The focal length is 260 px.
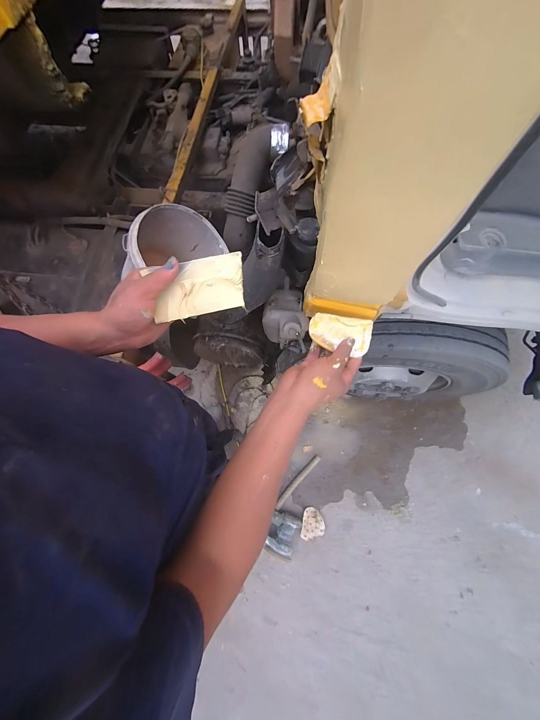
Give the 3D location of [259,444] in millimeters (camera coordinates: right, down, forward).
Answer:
(-15, 119, 364)

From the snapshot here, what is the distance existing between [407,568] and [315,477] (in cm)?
57.3

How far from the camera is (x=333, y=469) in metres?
1.32

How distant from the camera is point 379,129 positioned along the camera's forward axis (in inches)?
8.30

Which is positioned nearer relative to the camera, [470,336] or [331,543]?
[470,336]

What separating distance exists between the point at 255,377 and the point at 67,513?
1303 millimetres

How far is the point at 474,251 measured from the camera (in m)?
0.44

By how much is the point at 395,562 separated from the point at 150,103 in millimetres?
2441

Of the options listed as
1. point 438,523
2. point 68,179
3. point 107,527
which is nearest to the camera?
point 107,527

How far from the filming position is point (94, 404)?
257 mm

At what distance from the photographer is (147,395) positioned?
33.4 cm

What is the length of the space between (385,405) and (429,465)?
0.36 meters

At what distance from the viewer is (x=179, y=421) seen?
1.168ft

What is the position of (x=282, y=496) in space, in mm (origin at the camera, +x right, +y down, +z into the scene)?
(60, 661, 1258)

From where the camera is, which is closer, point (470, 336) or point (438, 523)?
point (470, 336)

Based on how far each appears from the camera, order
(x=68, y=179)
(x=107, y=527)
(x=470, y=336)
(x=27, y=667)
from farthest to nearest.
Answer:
(x=68, y=179), (x=470, y=336), (x=107, y=527), (x=27, y=667)

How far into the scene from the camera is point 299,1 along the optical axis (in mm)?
629

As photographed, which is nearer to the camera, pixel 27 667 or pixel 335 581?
pixel 27 667

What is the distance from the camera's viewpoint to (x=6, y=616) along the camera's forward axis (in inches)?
5.44

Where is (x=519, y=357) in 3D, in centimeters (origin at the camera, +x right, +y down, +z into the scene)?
(144.0, -1.4, 149.4)

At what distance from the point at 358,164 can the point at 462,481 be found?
161.0 centimetres

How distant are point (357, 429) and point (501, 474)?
2.485ft

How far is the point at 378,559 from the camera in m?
1.22
